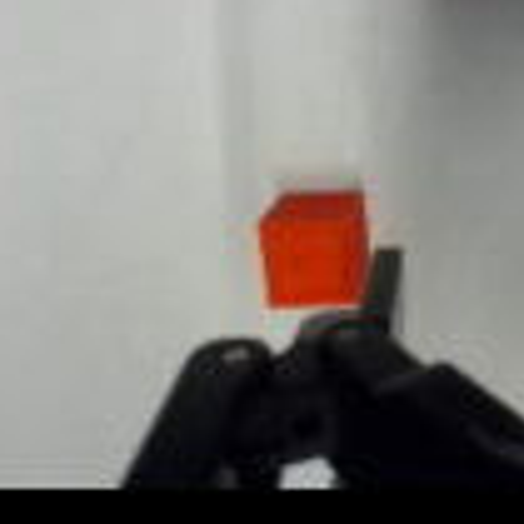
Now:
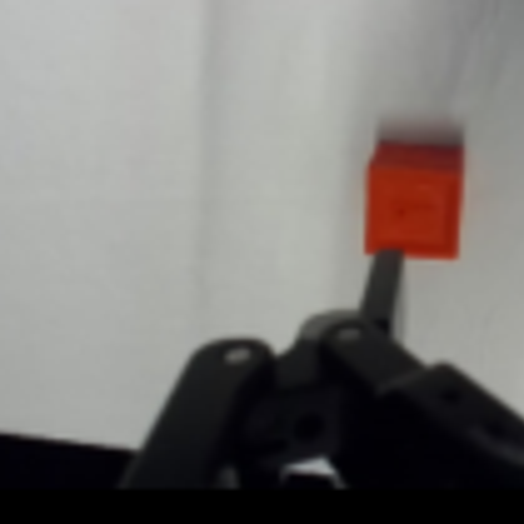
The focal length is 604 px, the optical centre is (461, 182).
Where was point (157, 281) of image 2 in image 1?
[86, 354]
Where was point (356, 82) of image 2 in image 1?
[250, 141]
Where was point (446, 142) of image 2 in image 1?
[345, 189]
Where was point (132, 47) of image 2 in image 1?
[31, 131]
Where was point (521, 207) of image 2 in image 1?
[428, 243]
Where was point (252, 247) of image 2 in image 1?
[173, 310]
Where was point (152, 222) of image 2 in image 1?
[73, 296]
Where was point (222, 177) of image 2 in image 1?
[134, 246]
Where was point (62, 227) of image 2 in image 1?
out of view
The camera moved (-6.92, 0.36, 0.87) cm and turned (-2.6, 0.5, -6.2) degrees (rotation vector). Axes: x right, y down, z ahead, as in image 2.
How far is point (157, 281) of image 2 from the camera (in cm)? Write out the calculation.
In image 1: (86, 354)
Lens distortion: small
Corrected for the turn = (86, 354) rotated by (2.6, -0.5, 6.2) degrees = (68, 284)
Disparity in x = 68 − 157 = -89 px
Pixels from centre = 68 − 461 = -393 px
Depth = (focal length × move right − pixels from centre × move ahead) ÷ disparity = (604 × (-6.92) − (-393) × 0.87) ÷ (-89) = (-4179.68 − (-341.91)) ÷ (-89) = -3837.77 ÷ (-89) = 43.1 cm
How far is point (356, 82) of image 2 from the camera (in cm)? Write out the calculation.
In image 1: (250, 141)
Lens distortion: small
Corrected for the turn = (250, 141) rotated by (2.6, -0.5, 6.2) degrees = (250, 90)
Disparity in x = 250 − 356 = -106 px
Pixels from centre = 250 − 461 = -211 px
Depth = (focal length × move right − pixels from centre × move ahead) ÷ disparity = (604 × (-6.92) − (-211) × 0.87) ÷ (-106) = (-4179.68 − (-183.57)) ÷ (-106) = -3996.11 ÷ (-106) = 37.7 cm
